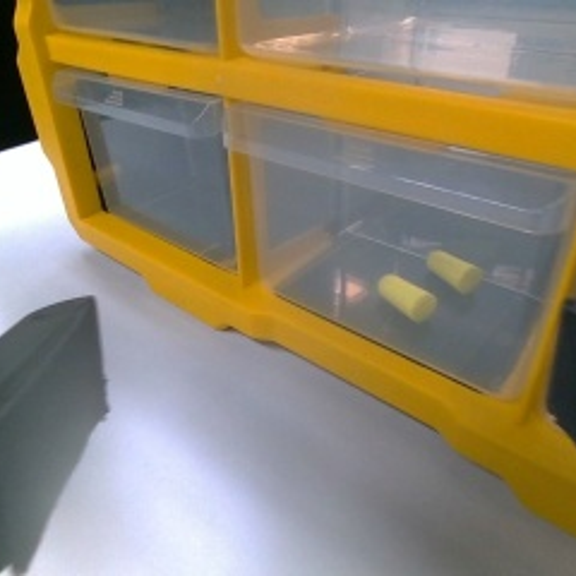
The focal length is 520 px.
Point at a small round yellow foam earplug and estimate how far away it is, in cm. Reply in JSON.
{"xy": [404, 294], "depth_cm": 17.7}
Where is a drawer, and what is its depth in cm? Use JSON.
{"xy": [414, 229], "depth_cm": 16.4}
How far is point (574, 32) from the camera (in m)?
0.114
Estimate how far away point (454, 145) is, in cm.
13.7
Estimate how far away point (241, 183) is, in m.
0.201
